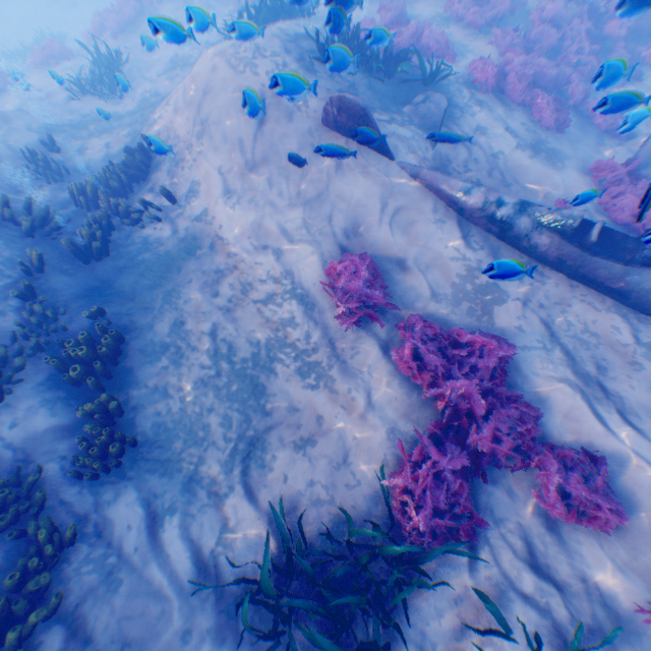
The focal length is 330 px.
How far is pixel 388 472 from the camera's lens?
5.36 metres

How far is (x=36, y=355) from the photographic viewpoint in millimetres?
6246

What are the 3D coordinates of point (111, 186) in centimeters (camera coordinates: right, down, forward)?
(-572, -371, 870)

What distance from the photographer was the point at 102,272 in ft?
24.4

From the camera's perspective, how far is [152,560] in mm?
5059

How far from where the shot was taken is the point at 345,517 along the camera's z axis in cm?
511

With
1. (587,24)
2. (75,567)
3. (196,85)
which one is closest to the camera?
(75,567)

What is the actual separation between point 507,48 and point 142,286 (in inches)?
535

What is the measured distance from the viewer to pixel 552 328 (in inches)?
247

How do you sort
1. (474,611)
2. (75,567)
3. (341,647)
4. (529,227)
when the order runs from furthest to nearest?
(529,227) > (75,567) > (474,611) > (341,647)

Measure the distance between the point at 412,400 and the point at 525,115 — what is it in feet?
30.2

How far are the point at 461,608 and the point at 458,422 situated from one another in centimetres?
251

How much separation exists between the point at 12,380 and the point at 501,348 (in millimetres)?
8690

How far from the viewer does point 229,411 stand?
5.99 m

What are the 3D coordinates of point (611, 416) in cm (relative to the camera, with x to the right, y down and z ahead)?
(482, 153, 548)

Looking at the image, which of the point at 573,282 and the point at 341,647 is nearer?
the point at 341,647

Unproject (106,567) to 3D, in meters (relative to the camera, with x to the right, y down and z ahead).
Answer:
(-3.34, 3.68, 4.95)

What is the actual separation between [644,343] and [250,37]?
888 centimetres

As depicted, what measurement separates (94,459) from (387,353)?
5.30 metres

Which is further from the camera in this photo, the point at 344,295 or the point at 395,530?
the point at 344,295

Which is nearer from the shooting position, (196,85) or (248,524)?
(248,524)

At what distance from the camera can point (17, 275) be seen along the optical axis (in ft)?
21.8

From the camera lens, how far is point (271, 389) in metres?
6.07
